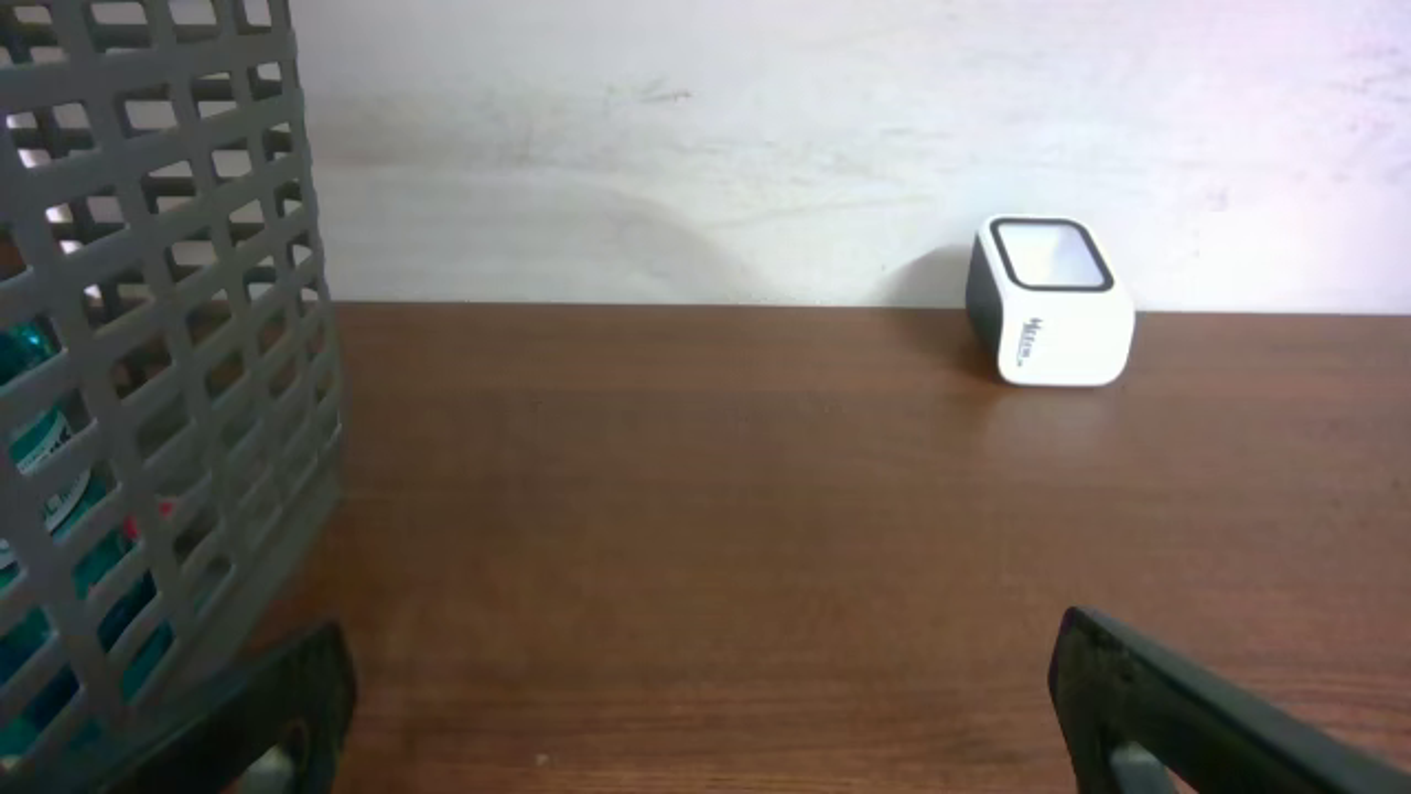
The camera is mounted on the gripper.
Does the white barcode scanner fit in 20 centimeters of space side to side?
A. No B. Yes
B
